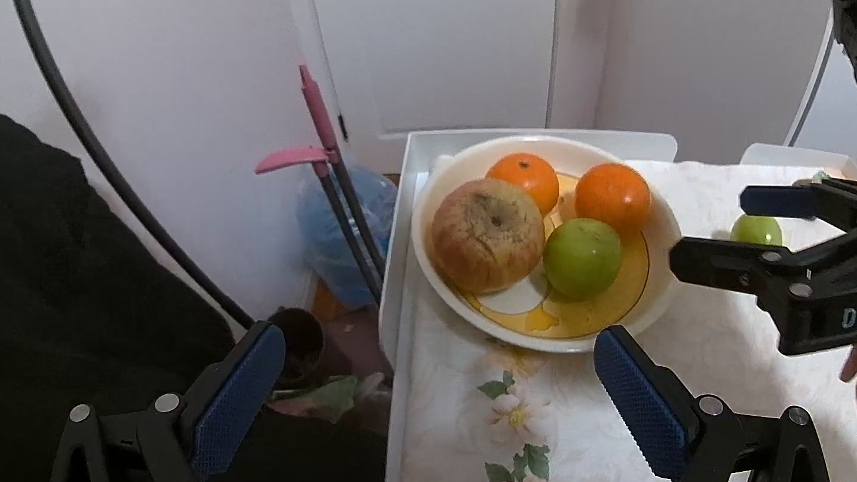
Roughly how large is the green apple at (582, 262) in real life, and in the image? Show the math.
True size ~ 4.9 cm
Edges: (579, 218), (585, 298)
Apparent size = sqrt((585 - 579)**2 + (298 - 218)**2) = 80 px
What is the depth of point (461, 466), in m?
0.17
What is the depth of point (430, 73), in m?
1.15
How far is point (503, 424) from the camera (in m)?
0.19
